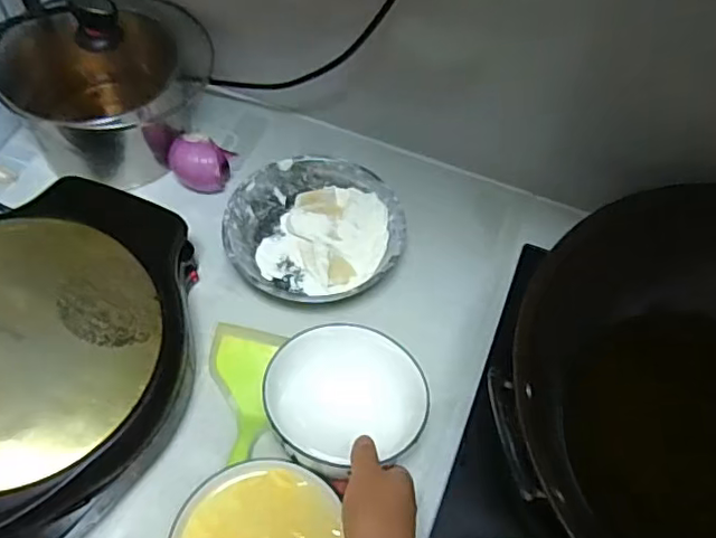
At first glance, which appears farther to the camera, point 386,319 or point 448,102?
point 448,102

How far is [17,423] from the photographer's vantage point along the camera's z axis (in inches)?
19.28

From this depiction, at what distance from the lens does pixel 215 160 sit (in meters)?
0.71

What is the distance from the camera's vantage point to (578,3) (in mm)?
711

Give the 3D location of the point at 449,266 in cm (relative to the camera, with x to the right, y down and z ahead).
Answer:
(9.7, -0.2, 67.9)

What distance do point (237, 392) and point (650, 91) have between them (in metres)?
0.54

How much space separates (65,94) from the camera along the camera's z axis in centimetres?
73.1

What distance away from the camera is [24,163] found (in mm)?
764

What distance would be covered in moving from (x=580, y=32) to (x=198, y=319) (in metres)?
0.53

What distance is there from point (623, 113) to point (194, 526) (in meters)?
0.61

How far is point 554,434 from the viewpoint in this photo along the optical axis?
0.46 meters

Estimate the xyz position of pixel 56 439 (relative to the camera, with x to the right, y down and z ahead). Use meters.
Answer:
(-0.230, 0.130, 0.488)

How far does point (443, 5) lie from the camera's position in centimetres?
74.6

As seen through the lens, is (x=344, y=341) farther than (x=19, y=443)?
Yes

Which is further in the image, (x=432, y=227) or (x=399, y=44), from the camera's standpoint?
(x=399, y=44)

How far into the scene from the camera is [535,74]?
75.7cm

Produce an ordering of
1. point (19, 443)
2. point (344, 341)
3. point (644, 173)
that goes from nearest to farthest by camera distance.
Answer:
point (19, 443) < point (344, 341) < point (644, 173)

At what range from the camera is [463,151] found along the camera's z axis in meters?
0.81

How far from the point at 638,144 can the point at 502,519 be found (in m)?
0.44

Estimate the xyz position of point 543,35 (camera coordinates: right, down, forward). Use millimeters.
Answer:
(213, -269, 739)

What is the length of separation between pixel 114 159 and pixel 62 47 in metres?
0.13

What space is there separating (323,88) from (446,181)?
193mm

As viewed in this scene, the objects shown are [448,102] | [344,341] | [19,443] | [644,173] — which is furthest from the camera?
[448,102]
